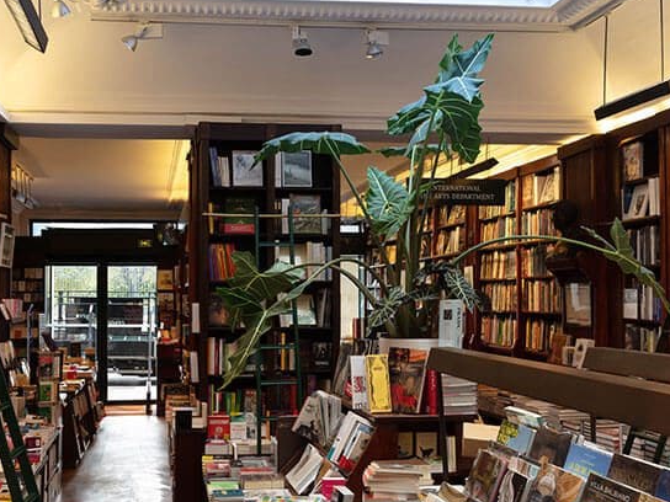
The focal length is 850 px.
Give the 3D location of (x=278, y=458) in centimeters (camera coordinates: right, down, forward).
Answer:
(-29, 107, 433)

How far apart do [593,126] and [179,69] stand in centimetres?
318

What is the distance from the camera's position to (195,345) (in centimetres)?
644

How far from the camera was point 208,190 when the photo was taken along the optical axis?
6.19 meters

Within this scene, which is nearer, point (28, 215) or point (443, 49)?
point (443, 49)

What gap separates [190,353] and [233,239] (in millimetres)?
1047

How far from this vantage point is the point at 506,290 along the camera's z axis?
826 centimetres

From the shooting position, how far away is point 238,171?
6.28 metres

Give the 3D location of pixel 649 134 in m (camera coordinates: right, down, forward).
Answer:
(2.24, -0.82, 6.18)

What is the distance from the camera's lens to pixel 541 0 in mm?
5785

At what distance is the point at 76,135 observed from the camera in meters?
6.51

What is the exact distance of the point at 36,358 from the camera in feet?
29.1

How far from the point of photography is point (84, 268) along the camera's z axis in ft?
43.5

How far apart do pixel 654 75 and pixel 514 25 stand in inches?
40.9

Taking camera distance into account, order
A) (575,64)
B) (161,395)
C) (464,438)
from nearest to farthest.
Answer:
(464,438)
(575,64)
(161,395)

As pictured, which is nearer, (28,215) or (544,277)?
(544,277)

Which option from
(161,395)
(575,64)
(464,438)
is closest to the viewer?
(464,438)

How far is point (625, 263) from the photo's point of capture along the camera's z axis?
13.9ft

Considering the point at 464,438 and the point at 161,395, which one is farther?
the point at 161,395

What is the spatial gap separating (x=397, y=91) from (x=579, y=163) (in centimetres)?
160

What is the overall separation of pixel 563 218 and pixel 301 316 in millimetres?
2161

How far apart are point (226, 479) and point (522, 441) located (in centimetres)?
250

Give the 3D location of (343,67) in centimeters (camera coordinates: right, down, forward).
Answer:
(6, -133, 632)
